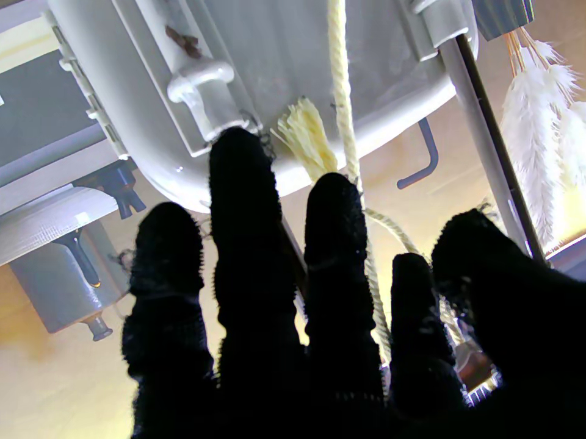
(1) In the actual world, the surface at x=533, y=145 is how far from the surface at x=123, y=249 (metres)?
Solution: Roughly 0.490 m
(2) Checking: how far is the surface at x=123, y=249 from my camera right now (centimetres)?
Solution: Roughly 37.1 cm
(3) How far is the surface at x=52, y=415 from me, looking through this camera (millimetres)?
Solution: Roughly 362 mm
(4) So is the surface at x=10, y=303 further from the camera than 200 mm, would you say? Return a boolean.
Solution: True
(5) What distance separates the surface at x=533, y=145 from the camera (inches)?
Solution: Roughly 15.2 in
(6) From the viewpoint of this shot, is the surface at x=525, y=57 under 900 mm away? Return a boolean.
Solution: True
